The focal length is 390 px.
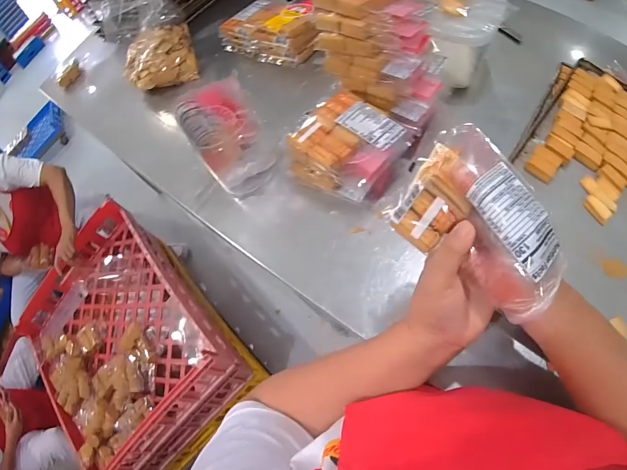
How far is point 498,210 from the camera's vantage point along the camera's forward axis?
239mm

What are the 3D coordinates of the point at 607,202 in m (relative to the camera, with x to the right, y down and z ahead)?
(0.360, -0.055, 0.376)

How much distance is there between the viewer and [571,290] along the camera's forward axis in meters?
0.25

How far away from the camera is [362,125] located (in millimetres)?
457

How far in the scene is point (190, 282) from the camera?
55.18 inches

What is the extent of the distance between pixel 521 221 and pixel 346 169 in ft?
0.90

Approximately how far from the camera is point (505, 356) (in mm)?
383

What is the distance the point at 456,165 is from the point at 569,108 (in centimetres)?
32.6

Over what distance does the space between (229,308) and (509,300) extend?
4.778ft

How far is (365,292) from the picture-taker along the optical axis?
468 mm

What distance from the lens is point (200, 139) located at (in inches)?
20.09

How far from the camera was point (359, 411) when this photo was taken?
27.6 centimetres

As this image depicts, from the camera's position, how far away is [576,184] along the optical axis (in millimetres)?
397

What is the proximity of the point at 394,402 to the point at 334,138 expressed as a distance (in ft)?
1.01

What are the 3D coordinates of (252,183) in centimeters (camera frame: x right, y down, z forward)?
(-9.3, -7.9, 58.0)

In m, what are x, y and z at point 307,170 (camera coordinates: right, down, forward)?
(-0.009, -0.086, 0.510)

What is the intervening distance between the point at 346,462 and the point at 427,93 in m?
0.43
